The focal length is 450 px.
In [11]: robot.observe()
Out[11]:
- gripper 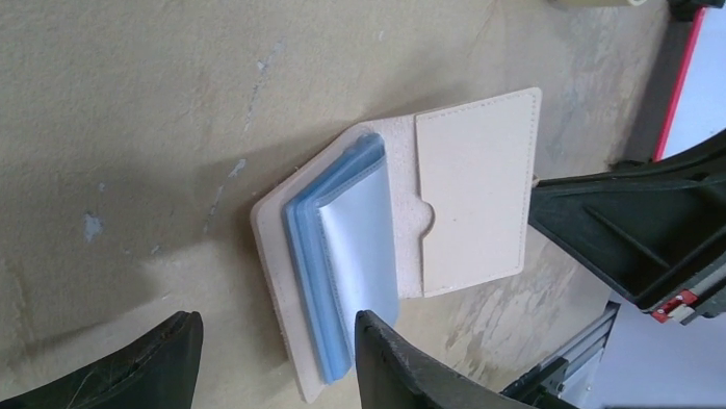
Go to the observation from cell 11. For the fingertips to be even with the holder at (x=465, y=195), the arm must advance 7.9 cm.
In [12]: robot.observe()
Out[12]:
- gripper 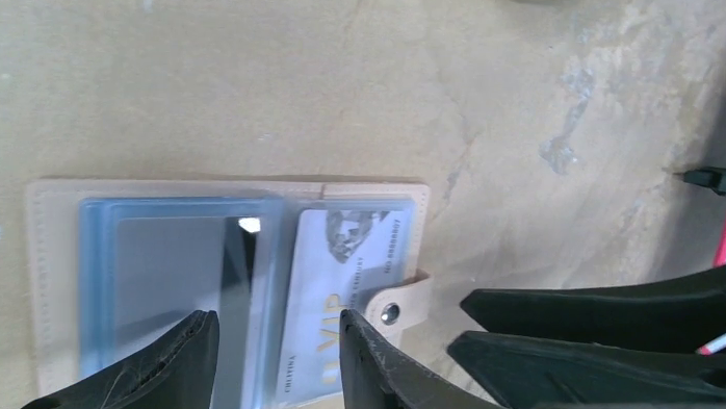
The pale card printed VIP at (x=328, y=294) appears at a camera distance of 18.8 cm.
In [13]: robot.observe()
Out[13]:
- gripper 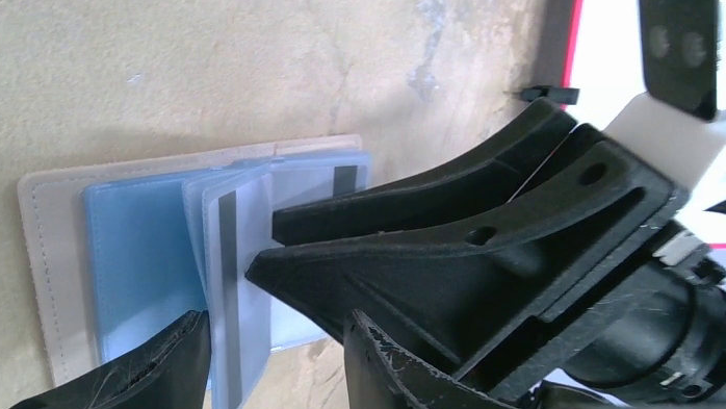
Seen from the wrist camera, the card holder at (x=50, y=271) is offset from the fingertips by 7.1 cm to the left.
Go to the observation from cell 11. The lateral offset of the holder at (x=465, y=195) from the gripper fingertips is 8.6 cm to the right.
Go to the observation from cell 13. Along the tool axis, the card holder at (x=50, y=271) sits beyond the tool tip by 0.7 cm.
